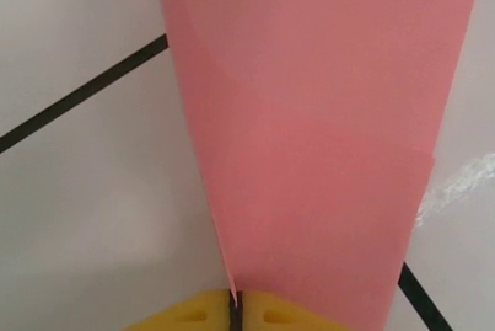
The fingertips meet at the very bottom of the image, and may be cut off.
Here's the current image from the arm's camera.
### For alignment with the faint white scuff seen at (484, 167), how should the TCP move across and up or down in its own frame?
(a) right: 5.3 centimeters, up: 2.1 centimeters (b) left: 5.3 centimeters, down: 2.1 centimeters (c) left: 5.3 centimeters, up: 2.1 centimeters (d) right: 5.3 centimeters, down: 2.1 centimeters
a

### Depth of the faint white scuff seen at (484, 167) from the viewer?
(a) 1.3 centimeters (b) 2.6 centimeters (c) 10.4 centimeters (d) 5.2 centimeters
c

